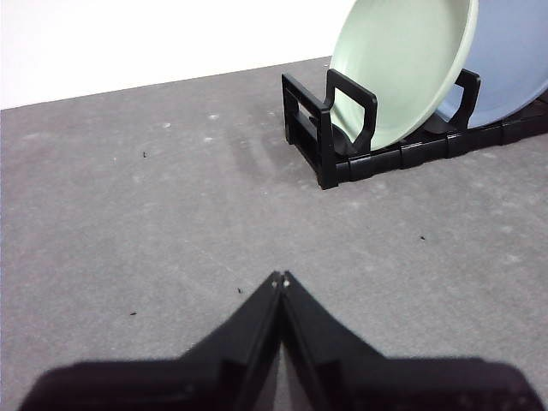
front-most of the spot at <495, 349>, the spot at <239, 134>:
the spot at <495, 349>
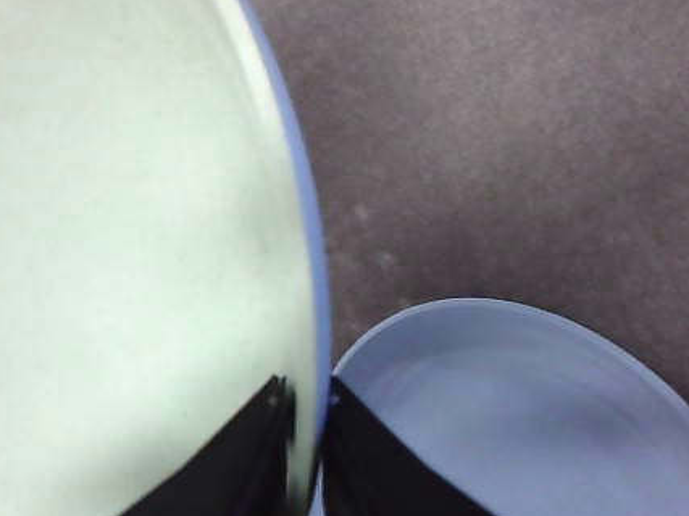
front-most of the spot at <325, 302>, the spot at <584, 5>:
the spot at <325, 302>
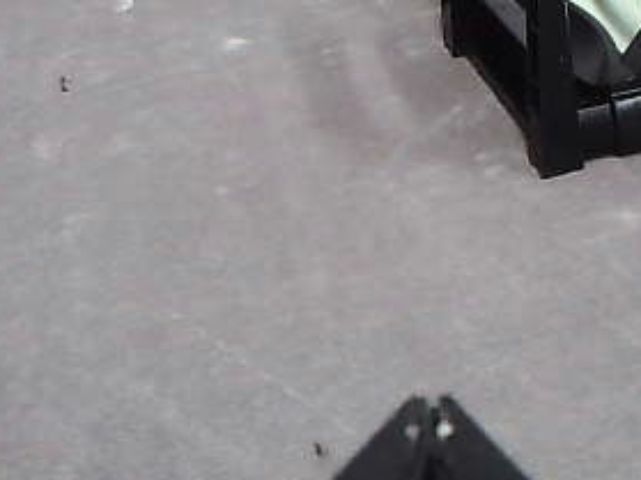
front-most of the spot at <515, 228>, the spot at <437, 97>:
the spot at <515, 228>
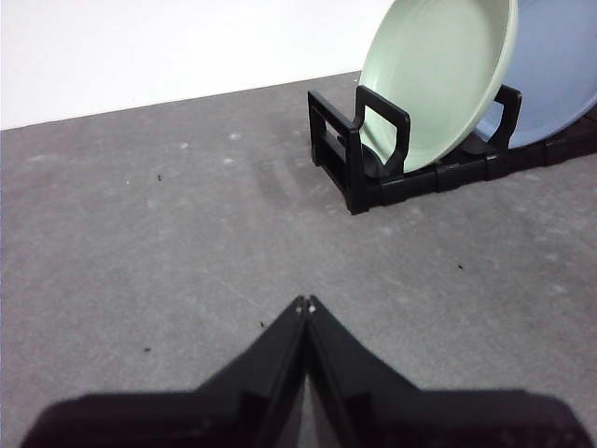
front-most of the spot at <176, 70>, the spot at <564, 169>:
the spot at <564, 169>
